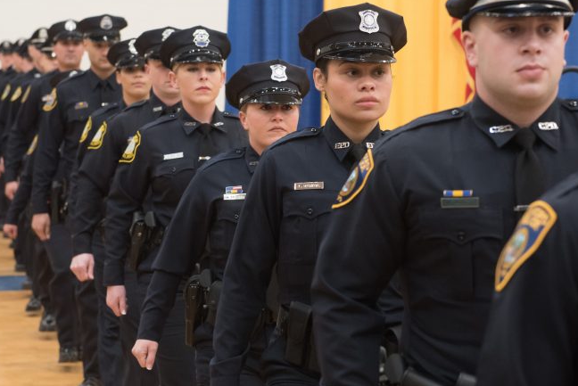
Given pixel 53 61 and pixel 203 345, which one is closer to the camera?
pixel 203 345

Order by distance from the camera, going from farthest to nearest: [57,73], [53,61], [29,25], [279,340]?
[29,25], [53,61], [57,73], [279,340]

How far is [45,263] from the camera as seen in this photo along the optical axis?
895 cm

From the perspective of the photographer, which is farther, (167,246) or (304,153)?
(167,246)

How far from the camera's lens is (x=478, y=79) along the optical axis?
2521mm

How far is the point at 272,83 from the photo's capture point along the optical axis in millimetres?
4388

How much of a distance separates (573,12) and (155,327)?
98.5 inches

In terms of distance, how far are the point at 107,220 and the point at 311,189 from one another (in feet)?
7.10

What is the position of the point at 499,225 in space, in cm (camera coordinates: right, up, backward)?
(40, -6, -238)

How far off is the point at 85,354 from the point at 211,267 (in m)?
2.91

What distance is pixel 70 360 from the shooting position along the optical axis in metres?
8.19

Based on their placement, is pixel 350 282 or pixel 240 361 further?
pixel 240 361

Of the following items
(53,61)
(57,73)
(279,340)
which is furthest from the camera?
(53,61)

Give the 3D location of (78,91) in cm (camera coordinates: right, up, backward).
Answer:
(-132, 64, -788)

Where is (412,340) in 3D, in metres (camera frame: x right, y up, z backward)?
(0.25, -0.30, -2.51)

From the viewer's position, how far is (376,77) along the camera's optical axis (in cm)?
363

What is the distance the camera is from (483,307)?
7.76ft

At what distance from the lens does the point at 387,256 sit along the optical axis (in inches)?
99.6

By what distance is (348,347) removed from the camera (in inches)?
102

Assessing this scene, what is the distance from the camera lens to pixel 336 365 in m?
2.59

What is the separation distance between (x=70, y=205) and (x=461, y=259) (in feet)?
18.0

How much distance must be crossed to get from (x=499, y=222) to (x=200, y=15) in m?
16.6

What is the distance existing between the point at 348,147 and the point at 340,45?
30cm
